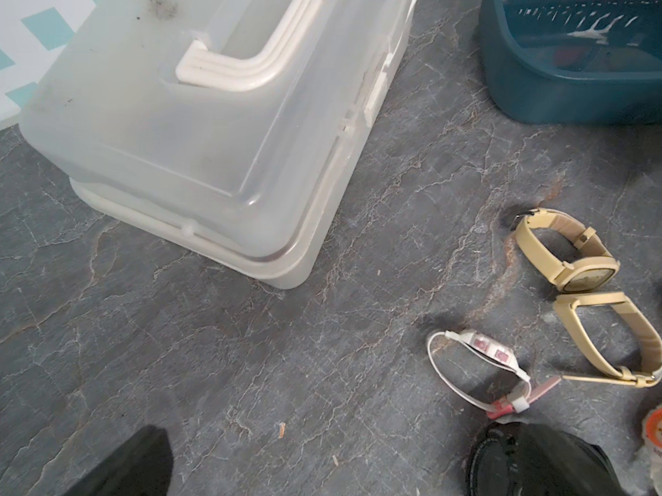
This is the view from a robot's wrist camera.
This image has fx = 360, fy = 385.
Q1. Which side edge of the image does the slim beige watch at 582,274 manage to be nearer to than the white handle at 204,68, right or left?
A1. Right

Q2. With the camera turning rightward, would whatever is at the centre of the current view leave the shot later or earlier than the slim beige watch at 582,274?
A2. Earlier

Q3. If the picture loses rows of pixels from its bottom, does the slim beige watch at 582,274 outlast the white handle at 204,68?
A3. No

Q4. If you slide a card upward over the picture from the bottom, which of the slim beige watch at 582,274 or the white handle at 204,68 disappears sooner?
A4. The slim beige watch

Q5. If the arm jogs its gripper a bit to the right in the camera image, does that move it away from or toward the white handle at 204,68?
A5. Away from

